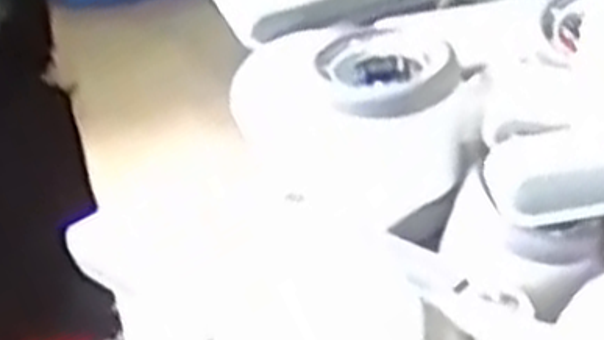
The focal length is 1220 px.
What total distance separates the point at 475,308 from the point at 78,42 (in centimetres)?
32.8

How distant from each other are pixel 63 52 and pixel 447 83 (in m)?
0.284

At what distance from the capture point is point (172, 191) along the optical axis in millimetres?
564

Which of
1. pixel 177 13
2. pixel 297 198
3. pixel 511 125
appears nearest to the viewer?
pixel 511 125

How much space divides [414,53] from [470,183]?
55mm

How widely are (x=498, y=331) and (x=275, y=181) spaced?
15.1cm

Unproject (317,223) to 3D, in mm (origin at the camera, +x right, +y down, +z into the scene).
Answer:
(7, 24, 545)

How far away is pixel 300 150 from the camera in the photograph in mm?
542

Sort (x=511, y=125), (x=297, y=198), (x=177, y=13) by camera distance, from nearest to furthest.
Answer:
1. (x=511, y=125)
2. (x=297, y=198)
3. (x=177, y=13)

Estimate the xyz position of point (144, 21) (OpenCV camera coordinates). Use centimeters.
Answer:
(-8.8, -8.3, 69.3)

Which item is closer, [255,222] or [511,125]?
[511,125]

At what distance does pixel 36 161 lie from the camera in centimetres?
74.5

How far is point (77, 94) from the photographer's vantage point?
643mm

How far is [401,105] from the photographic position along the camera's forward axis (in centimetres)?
44.4

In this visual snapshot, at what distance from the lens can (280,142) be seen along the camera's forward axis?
0.543 meters

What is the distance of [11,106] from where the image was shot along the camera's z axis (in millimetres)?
679

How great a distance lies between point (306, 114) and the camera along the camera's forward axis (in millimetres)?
534

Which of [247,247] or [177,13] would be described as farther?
[177,13]

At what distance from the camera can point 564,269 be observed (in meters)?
0.447

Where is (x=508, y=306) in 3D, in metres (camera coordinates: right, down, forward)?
(0.073, 0.048, 0.428)

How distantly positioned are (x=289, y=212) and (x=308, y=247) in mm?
18

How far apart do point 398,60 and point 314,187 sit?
0.318 ft
